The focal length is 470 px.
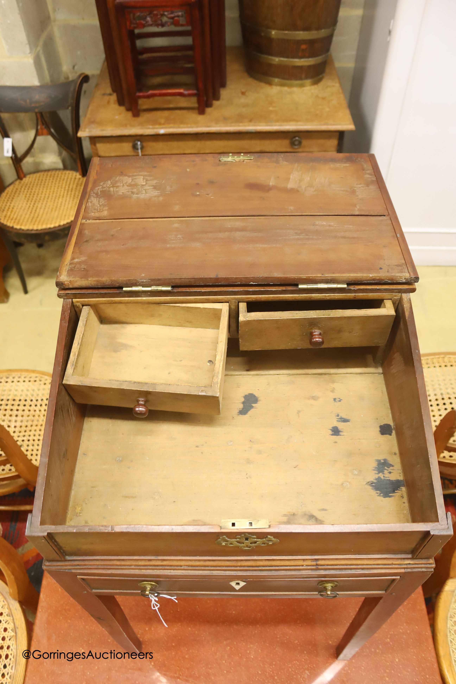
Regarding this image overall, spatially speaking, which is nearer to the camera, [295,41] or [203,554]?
[203,554]

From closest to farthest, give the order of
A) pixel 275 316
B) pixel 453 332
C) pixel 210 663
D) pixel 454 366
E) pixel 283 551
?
pixel 283 551 → pixel 275 316 → pixel 210 663 → pixel 454 366 → pixel 453 332

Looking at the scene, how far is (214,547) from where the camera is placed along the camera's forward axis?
1047 millimetres

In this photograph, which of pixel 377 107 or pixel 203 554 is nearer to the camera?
pixel 203 554

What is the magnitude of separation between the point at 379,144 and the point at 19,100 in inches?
65.8

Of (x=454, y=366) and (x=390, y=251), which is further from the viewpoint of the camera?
(x=454, y=366)

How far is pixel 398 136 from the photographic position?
2.11 m

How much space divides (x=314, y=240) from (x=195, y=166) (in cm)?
53

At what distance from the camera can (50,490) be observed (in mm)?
1078

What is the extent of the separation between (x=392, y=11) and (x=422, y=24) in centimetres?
13

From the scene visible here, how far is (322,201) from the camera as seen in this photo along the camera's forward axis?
1.47 meters

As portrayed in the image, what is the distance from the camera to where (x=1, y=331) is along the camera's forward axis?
2541 mm

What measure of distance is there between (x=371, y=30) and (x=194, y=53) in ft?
2.79

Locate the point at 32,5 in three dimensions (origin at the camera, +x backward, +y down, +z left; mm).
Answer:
(-2100, -1498, 871)

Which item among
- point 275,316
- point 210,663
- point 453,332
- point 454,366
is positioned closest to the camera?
point 275,316

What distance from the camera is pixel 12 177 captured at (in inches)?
107

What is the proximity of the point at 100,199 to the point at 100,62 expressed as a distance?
1.36 metres

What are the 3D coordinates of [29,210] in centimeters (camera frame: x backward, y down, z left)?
(-238, -66, 100)

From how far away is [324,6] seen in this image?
1748 millimetres

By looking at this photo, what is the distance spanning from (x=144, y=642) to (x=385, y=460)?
3.36 feet

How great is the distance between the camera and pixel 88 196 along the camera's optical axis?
1.51 metres

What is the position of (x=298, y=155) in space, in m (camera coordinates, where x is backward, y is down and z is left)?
(-1.61, -0.64, -0.24)

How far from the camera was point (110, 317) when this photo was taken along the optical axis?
4.70ft
